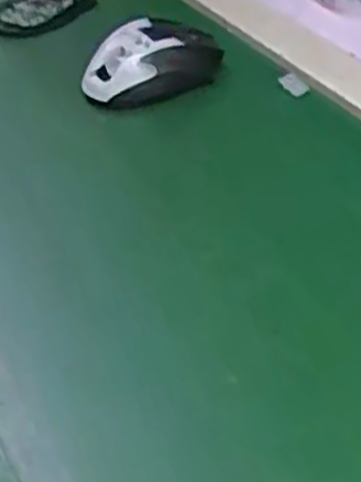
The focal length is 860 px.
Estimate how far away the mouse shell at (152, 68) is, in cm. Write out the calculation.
Endpoints: (81, 89), (217, 44)
Physical size ≈ 11.4 cm
Apparent size = √((217 − 81)² + (89 − 44)²) = 143 px
Depth = focal length × physical size / apparent size = 860 × 11.4 / 143 = 68.6 cm
